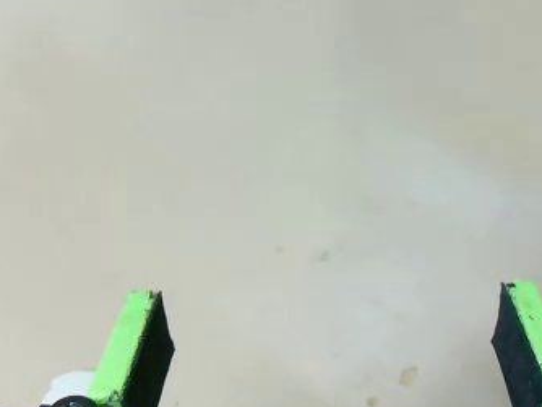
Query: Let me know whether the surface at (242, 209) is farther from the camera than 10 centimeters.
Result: yep
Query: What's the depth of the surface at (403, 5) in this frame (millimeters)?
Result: 360
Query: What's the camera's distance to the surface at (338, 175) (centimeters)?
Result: 34
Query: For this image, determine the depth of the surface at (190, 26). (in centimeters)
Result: 40
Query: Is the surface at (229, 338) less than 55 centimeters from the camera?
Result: yep
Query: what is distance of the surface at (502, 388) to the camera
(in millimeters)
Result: 275
